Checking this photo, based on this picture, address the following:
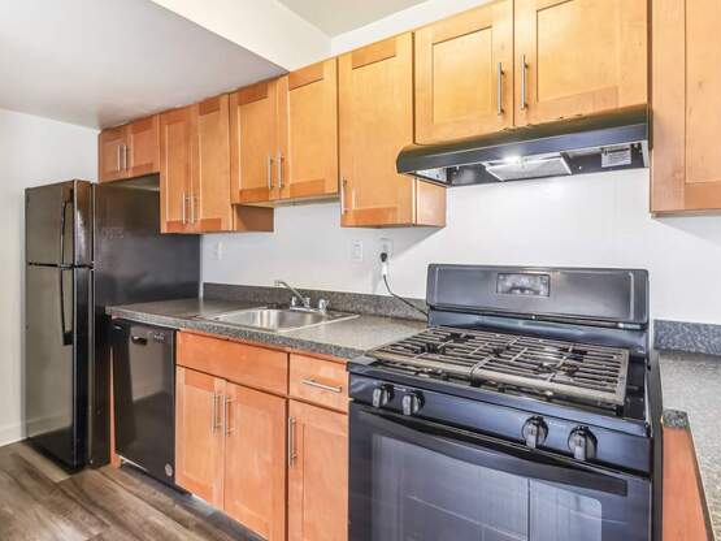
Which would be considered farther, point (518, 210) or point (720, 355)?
point (518, 210)

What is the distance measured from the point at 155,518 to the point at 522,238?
2.09m

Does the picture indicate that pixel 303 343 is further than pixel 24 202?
No

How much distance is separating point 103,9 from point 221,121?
0.75m

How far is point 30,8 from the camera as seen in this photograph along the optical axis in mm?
1542

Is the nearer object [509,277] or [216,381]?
[509,277]

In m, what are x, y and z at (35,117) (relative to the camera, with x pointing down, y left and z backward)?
(-0.99, 2.10, -2.80)

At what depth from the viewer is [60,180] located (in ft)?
9.55

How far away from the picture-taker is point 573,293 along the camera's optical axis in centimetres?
143

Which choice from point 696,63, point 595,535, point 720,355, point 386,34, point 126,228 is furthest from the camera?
point 126,228

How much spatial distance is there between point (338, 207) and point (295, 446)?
119cm

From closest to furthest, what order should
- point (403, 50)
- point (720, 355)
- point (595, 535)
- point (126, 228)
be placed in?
point (595, 535) < point (720, 355) < point (403, 50) < point (126, 228)

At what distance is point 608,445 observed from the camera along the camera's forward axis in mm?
866

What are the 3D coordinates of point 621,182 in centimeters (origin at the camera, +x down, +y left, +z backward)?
(-32, -94, -144)

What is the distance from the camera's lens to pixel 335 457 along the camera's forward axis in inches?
56.3

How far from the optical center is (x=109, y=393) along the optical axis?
2.42 meters

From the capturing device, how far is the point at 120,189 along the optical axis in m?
2.47

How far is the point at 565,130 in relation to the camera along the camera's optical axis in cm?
111

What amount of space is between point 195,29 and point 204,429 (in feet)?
5.52

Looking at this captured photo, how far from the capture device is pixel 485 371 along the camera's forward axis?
3.60ft

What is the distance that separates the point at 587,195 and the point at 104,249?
2.43 metres

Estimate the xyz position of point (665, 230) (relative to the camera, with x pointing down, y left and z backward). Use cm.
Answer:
(-14, -105, -137)

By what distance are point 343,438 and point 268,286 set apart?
1333 mm
